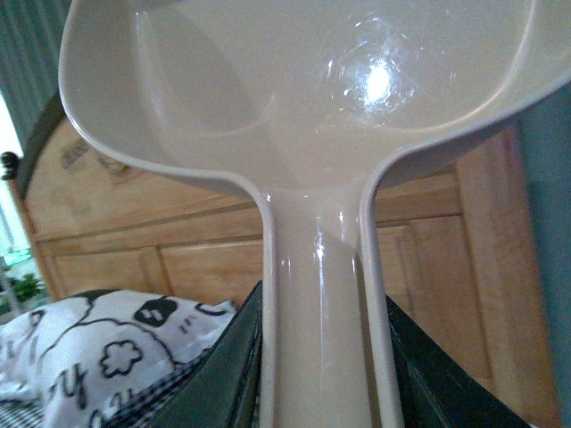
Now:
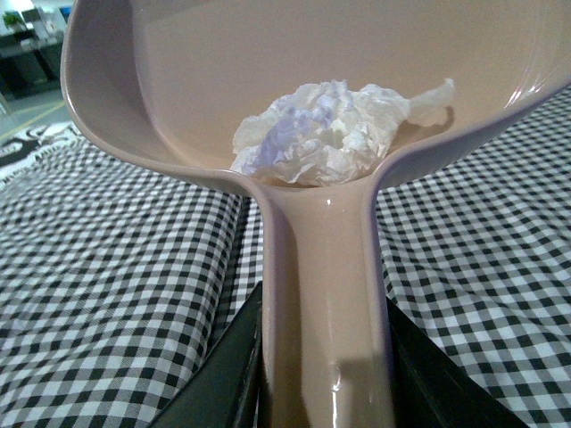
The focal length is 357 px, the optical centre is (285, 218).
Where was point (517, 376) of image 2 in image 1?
out of view
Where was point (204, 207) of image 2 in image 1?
hidden
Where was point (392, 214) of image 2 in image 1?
hidden
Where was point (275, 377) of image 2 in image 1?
moved
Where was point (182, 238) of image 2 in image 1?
hidden
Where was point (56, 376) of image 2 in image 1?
out of view
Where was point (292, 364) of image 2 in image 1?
moved
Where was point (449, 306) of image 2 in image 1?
hidden
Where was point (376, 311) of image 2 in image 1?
moved
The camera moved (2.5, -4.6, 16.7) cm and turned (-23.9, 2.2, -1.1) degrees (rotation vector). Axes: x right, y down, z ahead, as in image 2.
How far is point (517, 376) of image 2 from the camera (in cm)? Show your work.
Match in image 1: out of view, so can't triangulate
Depth by eye ≈ 29.5 cm
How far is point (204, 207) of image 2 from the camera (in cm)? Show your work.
Match in image 1: hidden, so can't triangulate
Depth by eye ≈ 51.4 cm
